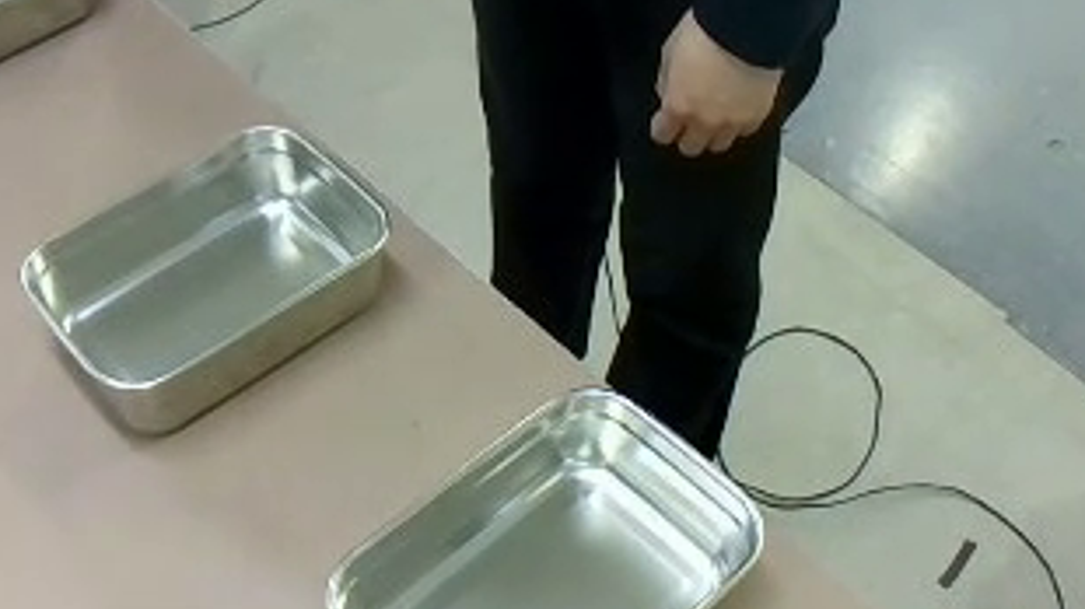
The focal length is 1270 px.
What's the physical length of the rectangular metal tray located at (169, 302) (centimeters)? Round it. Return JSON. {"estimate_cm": 19}
